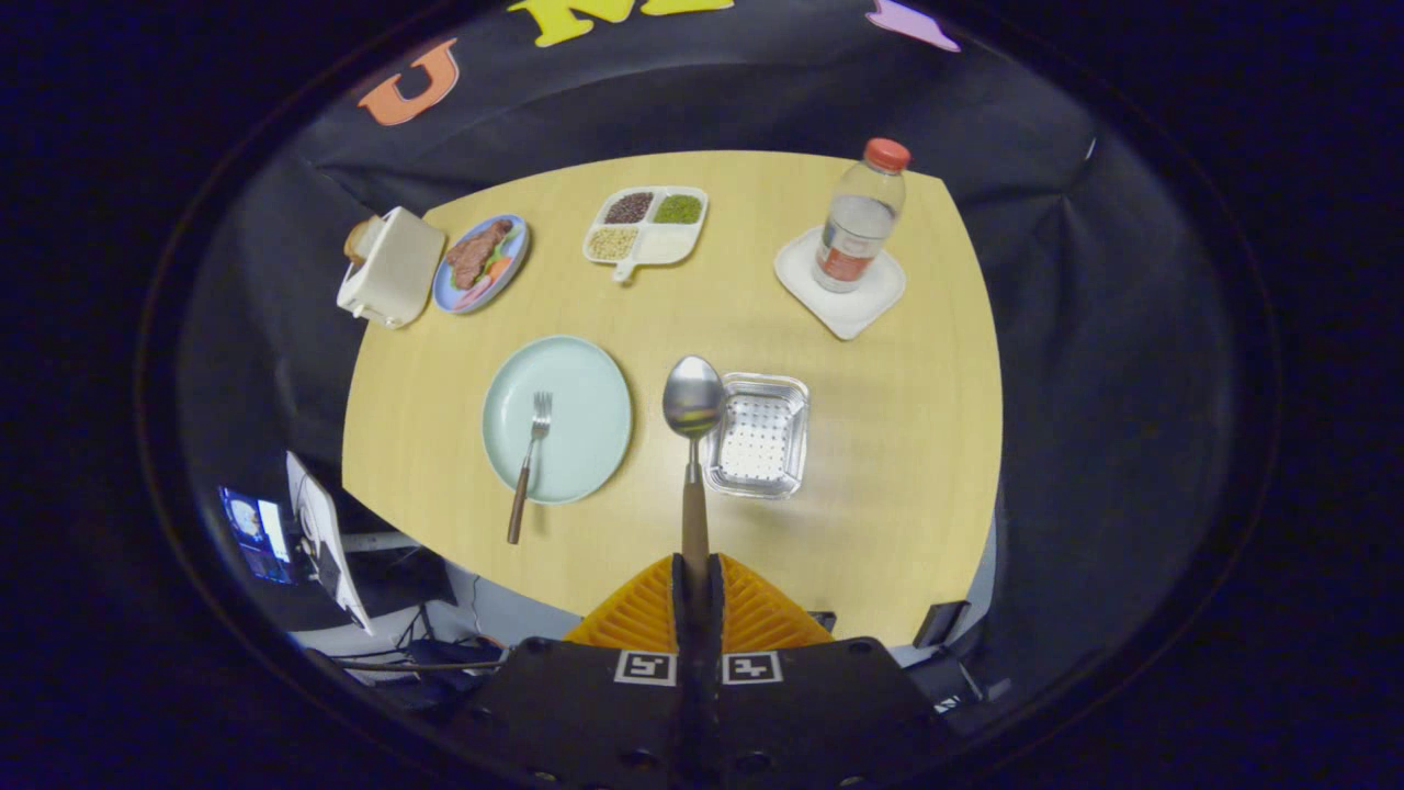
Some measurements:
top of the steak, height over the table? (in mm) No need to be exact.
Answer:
about 51 millimeters
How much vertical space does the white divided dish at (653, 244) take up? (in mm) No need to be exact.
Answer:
about 18 millimeters
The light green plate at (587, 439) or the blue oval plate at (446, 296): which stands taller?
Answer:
the blue oval plate
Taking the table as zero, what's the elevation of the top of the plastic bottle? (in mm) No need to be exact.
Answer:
about 219 millimeters
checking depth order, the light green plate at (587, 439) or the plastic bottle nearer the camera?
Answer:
the plastic bottle
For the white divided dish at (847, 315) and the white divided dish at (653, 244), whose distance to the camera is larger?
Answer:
the white divided dish at (653, 244)
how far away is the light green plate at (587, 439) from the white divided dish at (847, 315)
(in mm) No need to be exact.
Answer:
about 327 millimeters
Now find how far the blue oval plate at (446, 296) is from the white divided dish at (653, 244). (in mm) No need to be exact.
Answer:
about 371 millimeters
